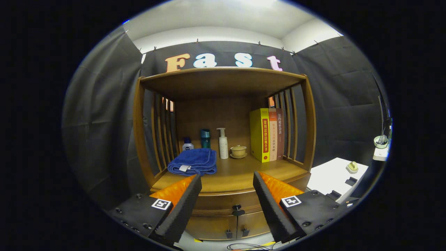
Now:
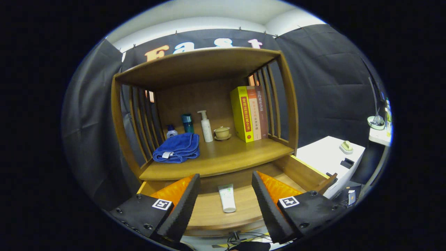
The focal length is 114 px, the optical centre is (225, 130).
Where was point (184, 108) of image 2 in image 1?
[203, 122]
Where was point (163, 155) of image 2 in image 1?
[181, 168]
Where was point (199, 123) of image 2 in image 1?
[216, 140]
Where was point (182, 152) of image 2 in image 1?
[200, 167]
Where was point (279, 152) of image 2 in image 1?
[293, 173]
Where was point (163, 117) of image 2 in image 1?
[180, 129]
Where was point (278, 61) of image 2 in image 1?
[302, 85]
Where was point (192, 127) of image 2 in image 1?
[209, 142]
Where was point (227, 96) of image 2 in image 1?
[246, 115]
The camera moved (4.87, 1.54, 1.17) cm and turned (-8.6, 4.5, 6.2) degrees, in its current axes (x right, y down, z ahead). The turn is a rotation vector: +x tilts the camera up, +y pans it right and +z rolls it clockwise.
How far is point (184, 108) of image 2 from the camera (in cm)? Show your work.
Match in image 1: (203, 122)
Lens distortion: too large to triangulate
Depth by eye ~ 61.0 cm
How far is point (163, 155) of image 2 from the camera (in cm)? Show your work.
Match in image 1: (181, 168)
Lens distortion: too large to triangulate
Depth by eye ~ 37.3 cm
